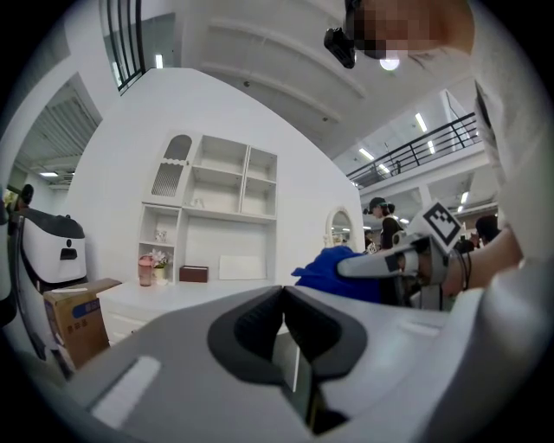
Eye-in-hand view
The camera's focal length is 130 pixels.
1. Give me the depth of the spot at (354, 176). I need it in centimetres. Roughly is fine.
475 centimetres
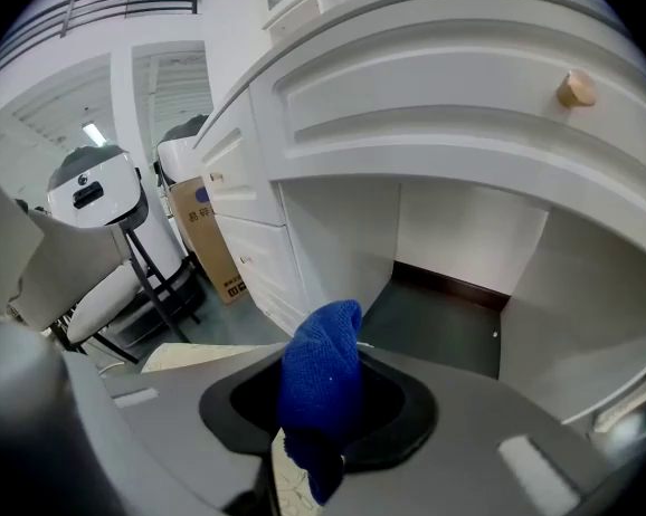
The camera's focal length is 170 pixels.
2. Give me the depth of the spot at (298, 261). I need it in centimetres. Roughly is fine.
32 centimetres
